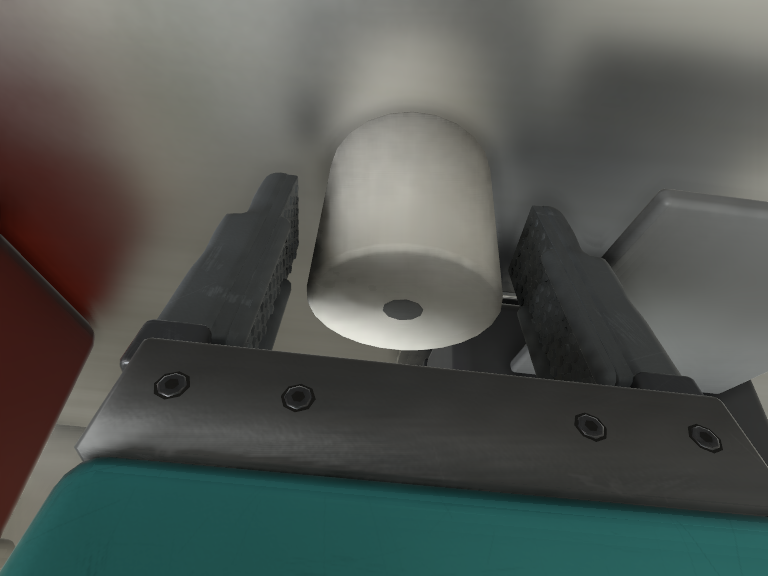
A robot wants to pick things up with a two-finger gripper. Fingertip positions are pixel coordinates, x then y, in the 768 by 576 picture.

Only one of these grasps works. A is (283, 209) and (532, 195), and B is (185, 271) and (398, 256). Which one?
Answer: A

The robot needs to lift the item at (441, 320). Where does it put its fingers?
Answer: [[289, 228], [527, 239]]

